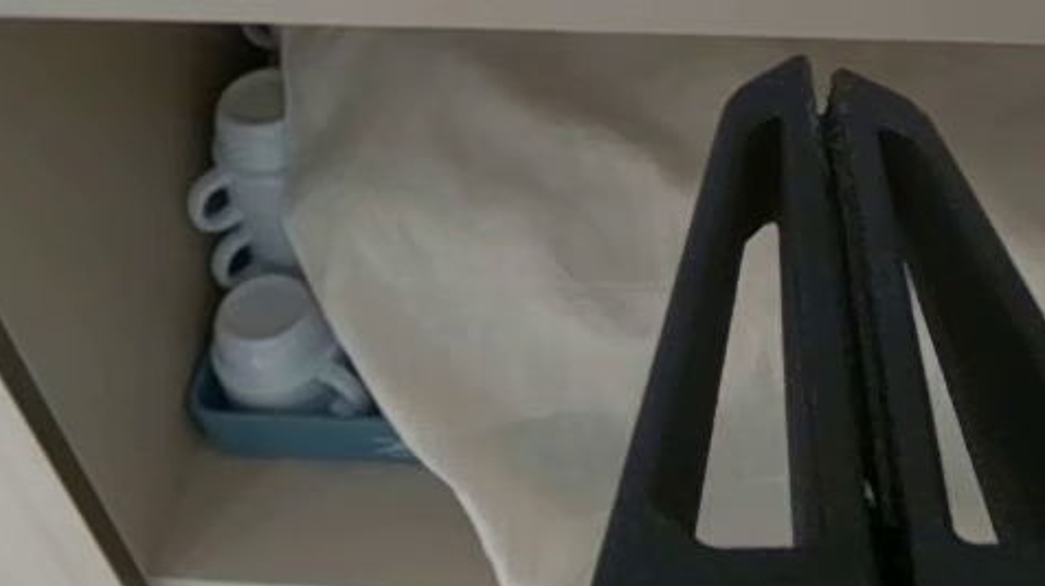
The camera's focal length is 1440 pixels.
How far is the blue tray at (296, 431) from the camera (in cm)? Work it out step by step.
Physical size ≈ 11.6 cm
Edge pixels: (190, 395), (377, 460)
Apparent size = sqrt((377 - 190)^2 + (460 - 395)^2) = 198 px
Depth = focal length * physical size / apparent size = 1440 * 11.6 / 198 = 84.4 cm
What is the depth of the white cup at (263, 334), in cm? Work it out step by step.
Physical size ≈ 8.4 cm
Edge pixels: (235, 285), (307, 411)
Apparent size = sqrt((307 - 235)^2 + (411 - 285)^2) = 145 px
Depth = focal length * physical size / apparent size = 1440 * 8.4 / 145 = 83.4 cm
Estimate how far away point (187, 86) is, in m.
0.826
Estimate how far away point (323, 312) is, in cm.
81.5
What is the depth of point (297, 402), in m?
0.834
